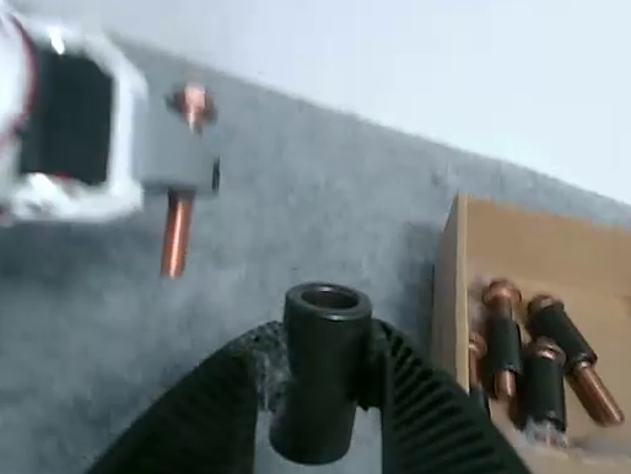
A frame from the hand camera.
**Depth-wise, which is further back, the short black cylindrical sleeve near (x=318, y=380) or pixel (x=551, y=101)?**
Pixel (x=551, y=101)

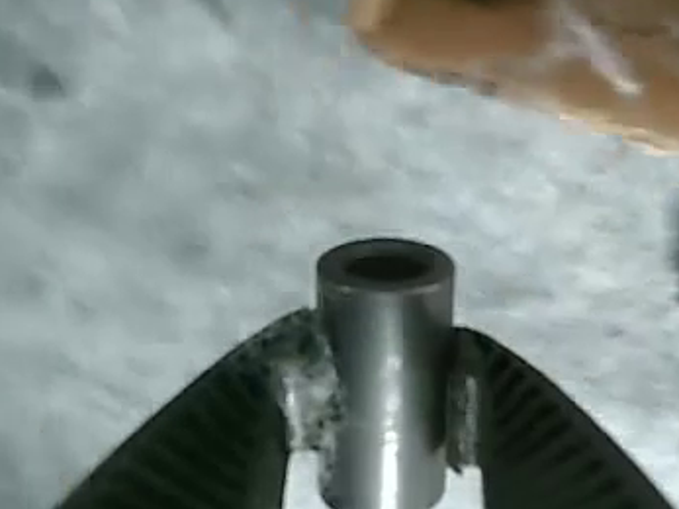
**Depth-wise, which is further back, the upright dark sleeve near (x=388, y=376) or pixel (x=96, y=83)?**
Pixel (x=96, y=83)

